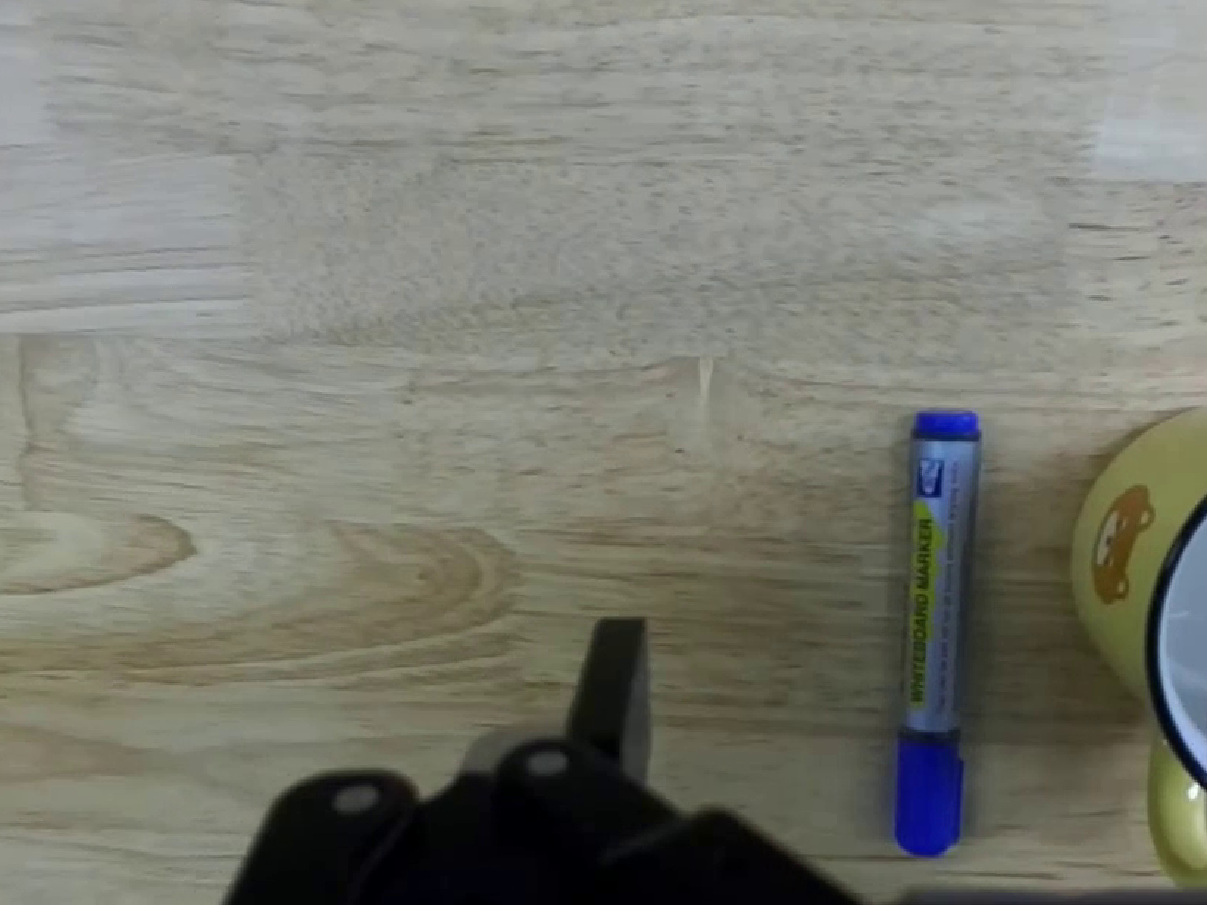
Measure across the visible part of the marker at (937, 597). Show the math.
True size ≈ 12.8 cm
Opposite edges: (925, 856), (947, 410)
Apparent size = √((947 - 925)² + (856 - 410)²) = 447 px
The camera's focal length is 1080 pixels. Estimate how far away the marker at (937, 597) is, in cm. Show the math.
Depth = focal length × true size / apparent size = 1080 × 12.8 / 447 = 30.9 cm
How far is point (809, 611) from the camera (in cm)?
31.5
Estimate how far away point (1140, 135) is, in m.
0.289
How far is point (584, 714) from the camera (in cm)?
12.7
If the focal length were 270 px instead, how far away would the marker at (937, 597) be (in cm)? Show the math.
Depth = focal length × true size / apparent size = 270 × 12.8 / 447 = 7.7 cm
